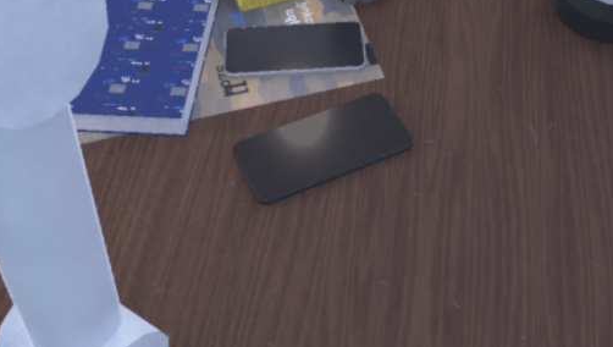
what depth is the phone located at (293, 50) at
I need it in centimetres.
Measured from the camera, the phone located at (293, 50) is 78.1 centimeters away.

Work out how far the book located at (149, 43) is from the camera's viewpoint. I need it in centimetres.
From the viewpoint of this photo, the book located at (149, 43) is 77.0 centimeters away.

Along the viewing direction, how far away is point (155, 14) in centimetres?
Point (155, 14) lies at roughly 79.6 centimeters from the camera.

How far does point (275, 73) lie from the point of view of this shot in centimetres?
From the lens, point (275, 73) is about 76.7 centimeters away.

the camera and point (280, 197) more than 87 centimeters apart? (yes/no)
no

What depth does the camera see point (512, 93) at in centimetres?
Point (512, 93) has a depth from the camera of 74.5 centimeters.

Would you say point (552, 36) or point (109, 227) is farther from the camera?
Between point (552, 36) and point (109, 227), the greater distance from the camera belongs to point (552, 36).

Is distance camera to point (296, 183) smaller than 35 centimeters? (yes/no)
no

